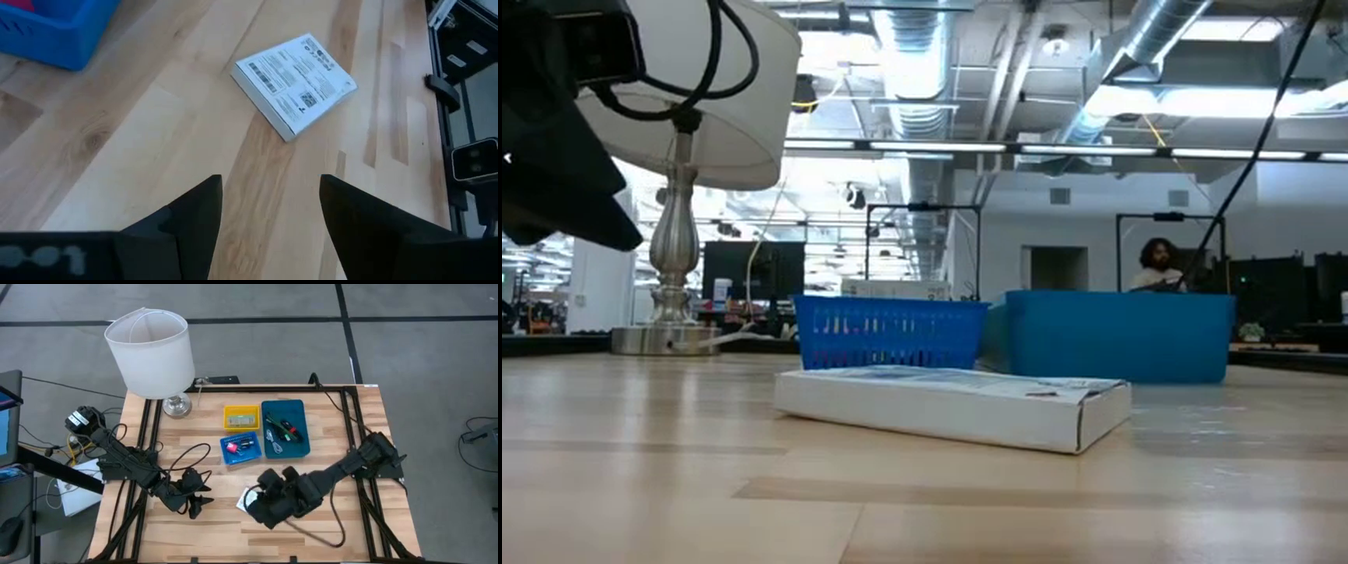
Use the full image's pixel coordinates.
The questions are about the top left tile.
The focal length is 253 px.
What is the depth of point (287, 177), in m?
0.210
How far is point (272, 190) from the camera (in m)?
0.200
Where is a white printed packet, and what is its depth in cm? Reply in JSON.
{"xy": [295, 74], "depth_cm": 24.4}
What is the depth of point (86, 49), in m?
0.177
